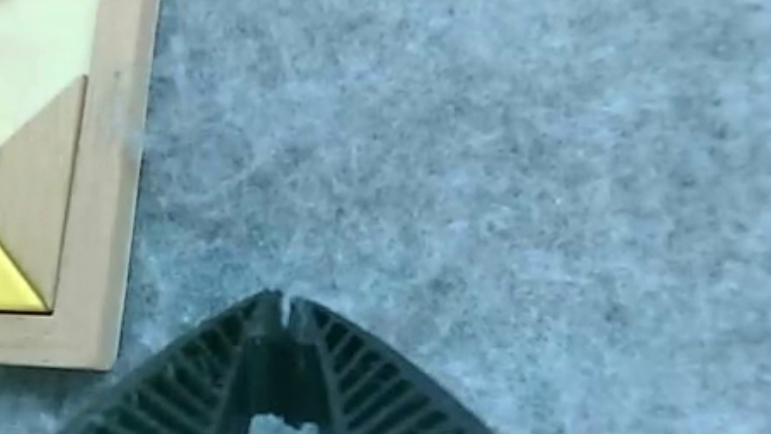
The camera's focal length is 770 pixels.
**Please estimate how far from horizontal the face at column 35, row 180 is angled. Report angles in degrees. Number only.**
0

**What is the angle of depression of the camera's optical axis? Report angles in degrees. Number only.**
77

